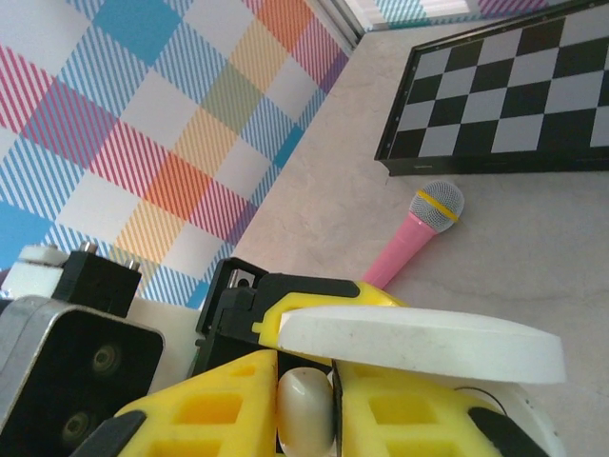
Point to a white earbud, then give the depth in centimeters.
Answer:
[305,415], 8.1 centimeters

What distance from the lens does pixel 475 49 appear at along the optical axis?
43.9 centimetres

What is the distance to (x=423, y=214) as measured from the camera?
1.271 feet

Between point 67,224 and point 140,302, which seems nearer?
point 140,302

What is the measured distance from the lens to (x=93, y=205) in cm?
55.3

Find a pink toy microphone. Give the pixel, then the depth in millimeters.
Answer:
[416, 238], 398 millimeters

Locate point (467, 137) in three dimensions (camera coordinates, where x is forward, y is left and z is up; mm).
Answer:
(396, -178, 98)

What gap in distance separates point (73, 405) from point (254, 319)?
57mm

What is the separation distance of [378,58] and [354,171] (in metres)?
0.22

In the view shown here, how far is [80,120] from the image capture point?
0.51 metres

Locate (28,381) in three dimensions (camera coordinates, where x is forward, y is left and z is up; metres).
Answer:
(0.087, 0.064, -0.035)

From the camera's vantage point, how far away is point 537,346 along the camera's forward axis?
60 mm

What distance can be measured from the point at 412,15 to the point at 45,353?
685 mm

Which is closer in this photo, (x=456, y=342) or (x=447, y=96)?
(x=456, y=342)

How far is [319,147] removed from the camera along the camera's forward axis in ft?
2.04

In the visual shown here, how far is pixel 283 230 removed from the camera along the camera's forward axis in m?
0.59

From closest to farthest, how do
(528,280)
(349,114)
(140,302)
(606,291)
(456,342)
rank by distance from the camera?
(456,342), (140,302), (606,291), (528,280), (349,114)

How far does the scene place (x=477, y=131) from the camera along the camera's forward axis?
39.1 centimetres

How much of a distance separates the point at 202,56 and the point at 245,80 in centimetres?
8.1
